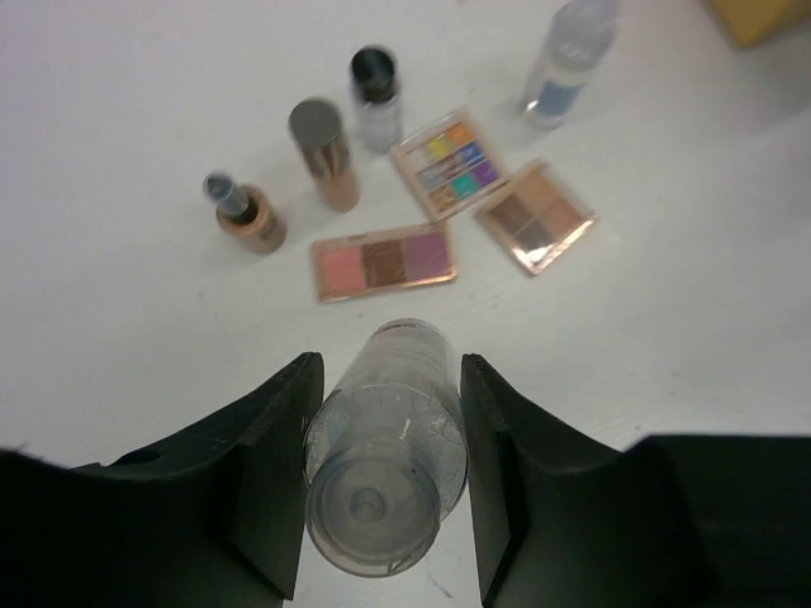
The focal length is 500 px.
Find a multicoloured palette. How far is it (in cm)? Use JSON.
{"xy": [455, 166], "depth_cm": 38.6}
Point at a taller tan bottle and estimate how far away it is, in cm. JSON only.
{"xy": [326, 155], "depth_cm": 28.3}
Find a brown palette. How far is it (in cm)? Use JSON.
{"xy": [535, 219], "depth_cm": 38.1}
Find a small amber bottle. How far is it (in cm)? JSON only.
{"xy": [243, 213], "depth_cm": 31.9}
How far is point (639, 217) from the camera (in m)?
0.386
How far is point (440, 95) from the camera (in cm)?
40.1
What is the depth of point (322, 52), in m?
0.407
